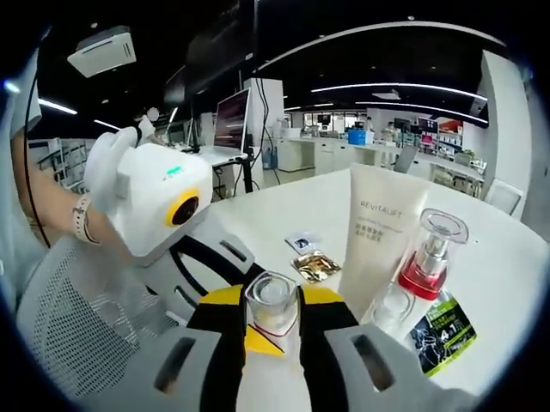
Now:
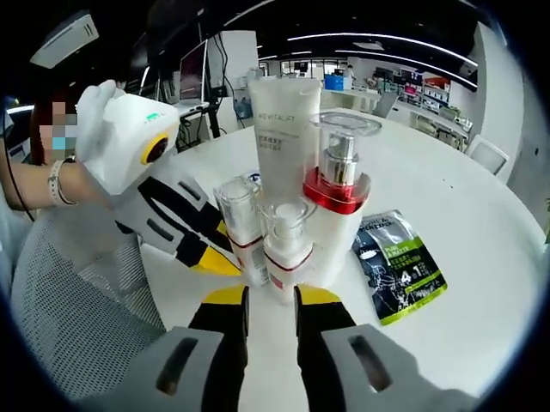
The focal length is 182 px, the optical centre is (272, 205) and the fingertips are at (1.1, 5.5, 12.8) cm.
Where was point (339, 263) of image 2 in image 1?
[403, 335]
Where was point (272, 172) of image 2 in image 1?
[367, 260]
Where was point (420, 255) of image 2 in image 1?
[455, 313]
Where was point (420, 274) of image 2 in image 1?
[455, 330]
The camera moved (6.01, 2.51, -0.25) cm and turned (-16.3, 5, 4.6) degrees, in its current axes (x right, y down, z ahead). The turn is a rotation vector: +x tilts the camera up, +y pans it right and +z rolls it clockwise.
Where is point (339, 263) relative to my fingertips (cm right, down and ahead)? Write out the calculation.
Match in image 1: (403, 335)
Lens distortion: too large to triangulate
Depth by eye ≈ 14.0 cm
Right of the camera ≈ 5.6 cm
Down from the camera ≈ 4.9 cm
Offset = (right, down, depth) − fingertips = (5.6, 4.9, 14.0) − (1.1, 5.5, 12.8) = (4.5, -0.6, 1.2) cm
Would the fingertips close on that exact spot? maybe
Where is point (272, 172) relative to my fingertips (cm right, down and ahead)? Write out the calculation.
Match in image 1: (367, 260)
Lens distortion: too large to triangulate
Depth by eye ≈ 13.6 cm
Right of the camera = (x − centre x) × depth / focal length = (272 − 272) × 13.6 / 182 = 0.0 cm
Down from the camera = (y − centre y) × depth / focal length = (172 − 205) × 13.6 / 182 = -2.5 cm
Offset = (right, down, depth) − fingertips = (0.0, -2.5, 13.6) − (1.1, 5.5, 12.8) = (-1.1, -8.0, 0.8) cm
Would the fingertips close on that exact spot? no
